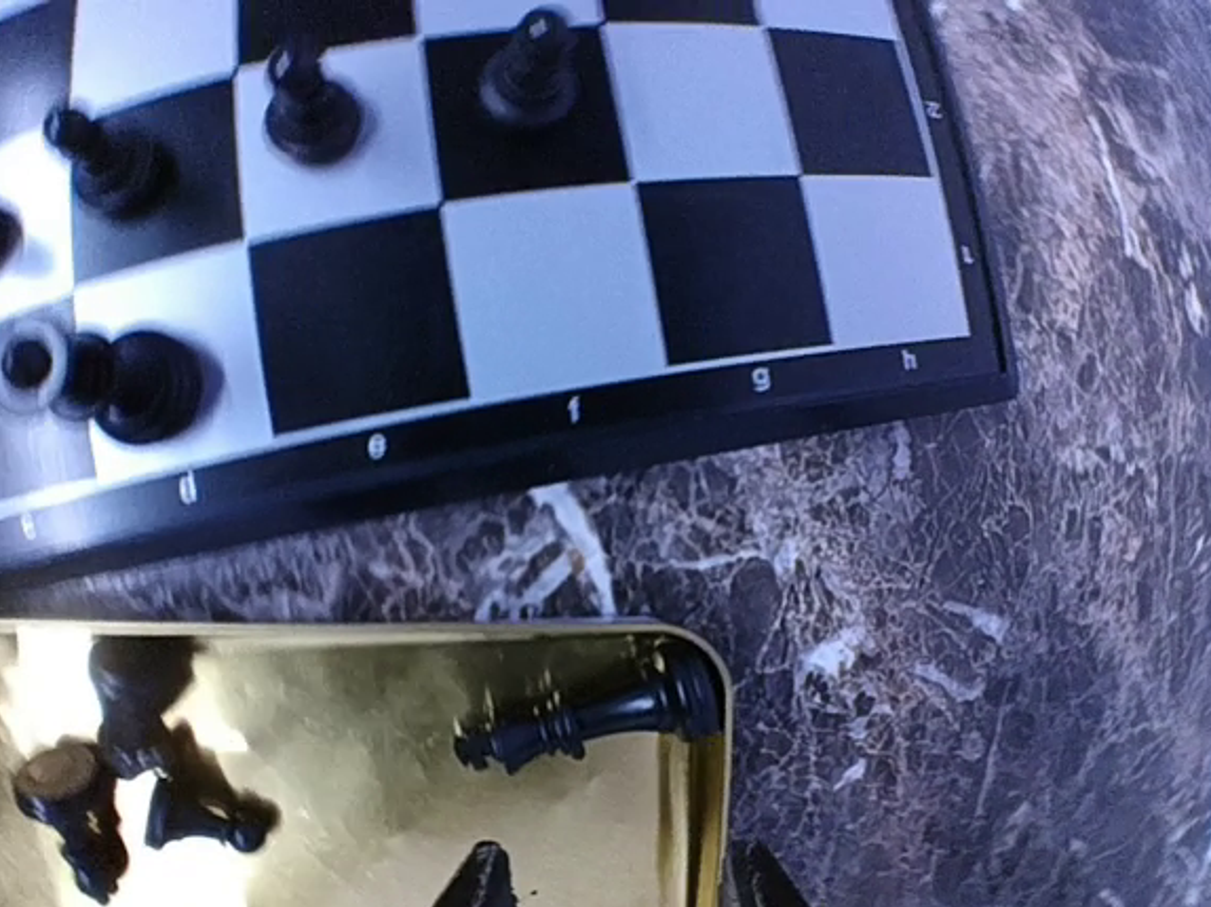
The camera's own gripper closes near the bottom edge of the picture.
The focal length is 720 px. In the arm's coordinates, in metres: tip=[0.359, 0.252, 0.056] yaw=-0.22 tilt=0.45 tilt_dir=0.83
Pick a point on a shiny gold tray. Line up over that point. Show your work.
Shiny gold tray: at (332, 718)
Going straight down, the gripper lands at: (569, 766)
Error right in the picture ≈ -0.045 m
Error up in the picture ≈ 0.012 m
Picture right, in the arm's axes = (cos(yaw), sin(yaw)) = (cos(-0.22), sin(-0.22)) = (0.976, -0.218)
Picture up, in the arm's axes = (-sin(yaw), cos(yaw)) = (0.218, 0.976)
Move = error right × picture right + error up × picture up = -0.045 × (0.976, -0.218) + 0.012 × (0.218, 0.976) = (-0.041, 0.022) m
New position = tip + move = (0.359, 0.252) + (-0.041, 0.022) = (0.318, 0.274) m
Length of the move = √((-0.041)² + 0.022²) = 0.047 m
Lined up before moving (within 0.02 m)? 0.047 ≥ 0.02, so no
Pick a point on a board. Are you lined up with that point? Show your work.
Board: at (735, 254)
Going straight down, the gripper lands at: (569, 766)
Error right in the picture ≈ 0.026 m
Error up in the picture ≈ 0.094 m
Picture right, in the arm's axes = (cos(yaw), sin(yaw)) = (cos(-0.22), sin(-0.22)) = (0.976, -0.218)
Picture up, in the arm's axes = (-sin(yaw), cos(yaw)) = (0.218, 0.976)
Move = error right × picture right + error up × picture up = 0.026 × (0.976, -0.218) + 0.094 × (0.218, 0.976) = (0.046, 0.086) m
New position = tip + move = (0.359, 0.252) + (0.046, 0.086) = (0.405, 0.338) m
Length of the move = √(0.046² + 0.086²) = 0.098 m
Lined up (within 0.02 m)? 0.098 ≥ 0.02, so no
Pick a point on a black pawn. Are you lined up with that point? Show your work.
Black pawn: at (530, 83)
Going straight down, the gripper lands at: (569, 766)
Error right in the picture ≈ -0.011 m
Error up in the picture ≈ 0.116 m
Picture right, in the arm's axes = (cos(yaw), sin(yaw)) = (cos(-0.22), sin(-0.22)) = (0.976, -0.218)
Picture up, in the arm's axes = (-sin(yaw), cos(yaw)) = (0.218, 0.976)
Move = error right × picture right + error up × picture up = -0.011 × (0.976, -0.218) + 0.116 × (0.218, 0.976) = (0.015, 0.116) m
New position = tip + move = (0.359, 0.252) + (0.015, 0.116) = (0.374, 0.368) m
Length of the move = √(0.015² + 0.116²) = 0.117 m
Lined up (within 0.02 m)? 0.117 ≥ 0.02, so no
